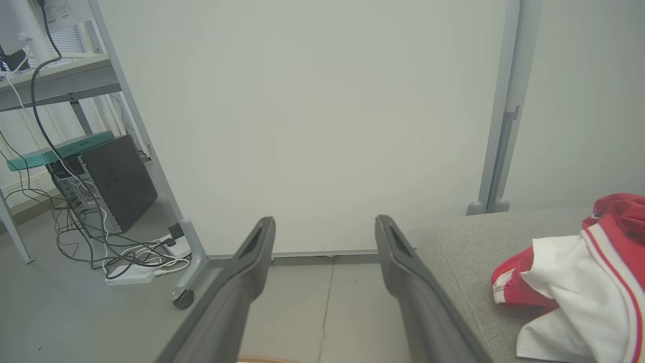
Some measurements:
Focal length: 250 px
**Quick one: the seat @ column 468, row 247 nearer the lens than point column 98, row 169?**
yes

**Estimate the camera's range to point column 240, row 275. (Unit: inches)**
approximately 3.1 in

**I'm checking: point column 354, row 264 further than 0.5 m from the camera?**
yes

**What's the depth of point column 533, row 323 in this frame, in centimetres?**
approximately 23.5 cm

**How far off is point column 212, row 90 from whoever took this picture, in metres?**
approximately 0.658 m

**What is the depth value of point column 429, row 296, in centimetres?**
approximately 7.0 cm

